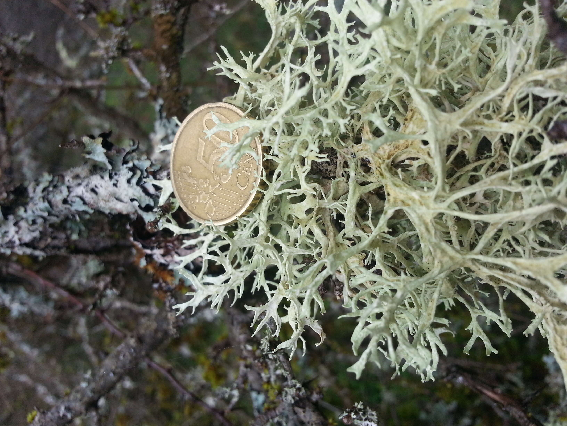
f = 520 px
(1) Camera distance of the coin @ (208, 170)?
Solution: 10.4 cm.
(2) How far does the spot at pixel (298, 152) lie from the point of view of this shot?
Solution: 9.4 cm.
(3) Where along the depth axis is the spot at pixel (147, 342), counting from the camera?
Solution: 13.3 cm.
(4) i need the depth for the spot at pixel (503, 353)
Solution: 14.6 cm.
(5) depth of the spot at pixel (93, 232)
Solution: 13.3 cm.
